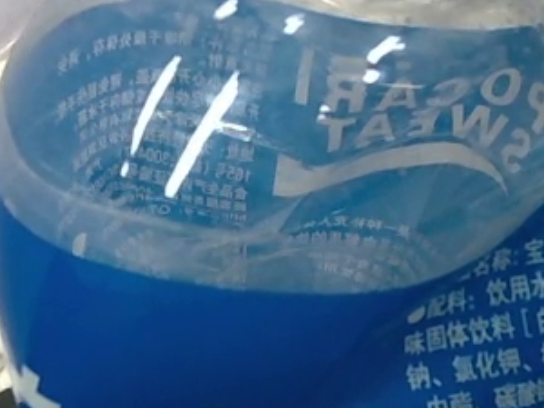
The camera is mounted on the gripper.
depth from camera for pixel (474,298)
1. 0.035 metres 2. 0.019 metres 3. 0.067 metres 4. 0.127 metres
3. 0.067 metres
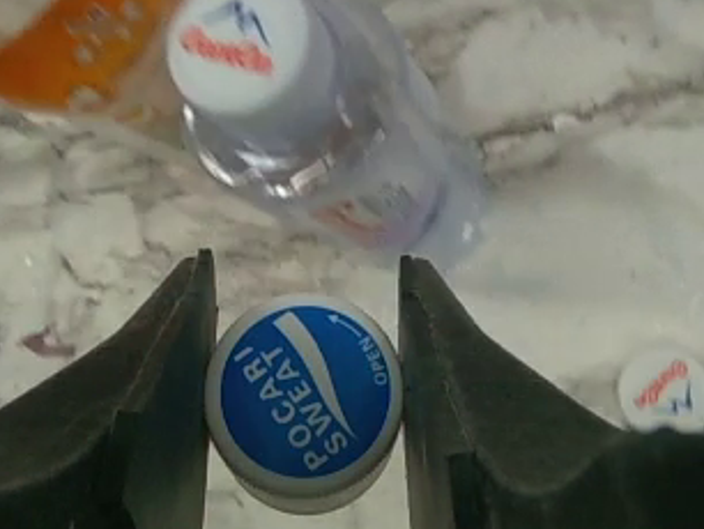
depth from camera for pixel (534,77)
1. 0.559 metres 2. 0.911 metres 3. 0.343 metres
3. 0.343 metres
